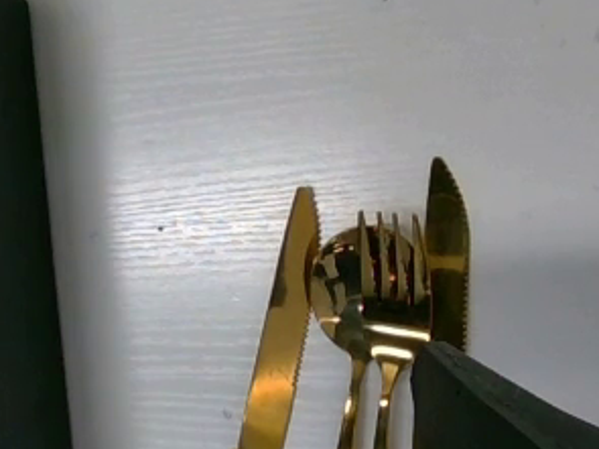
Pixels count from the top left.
In this picture, how far from the camera is the tray at pixel (3,382) in inches? Just the number.
=> 10.6
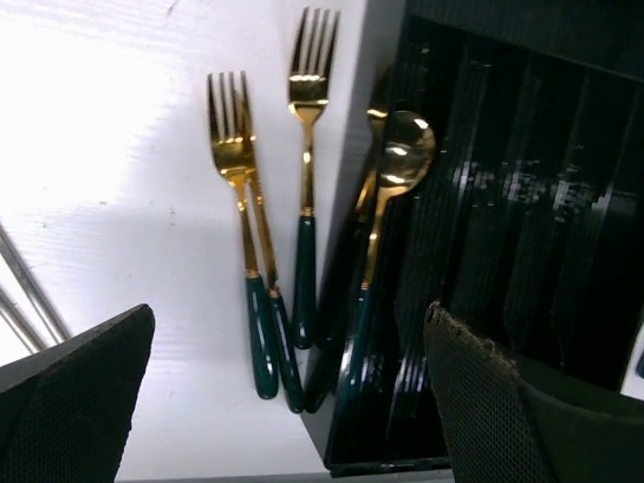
In this picture, how far from the camera is the forks at pixel (306,91) in inches? Just the number.
=> 10.2
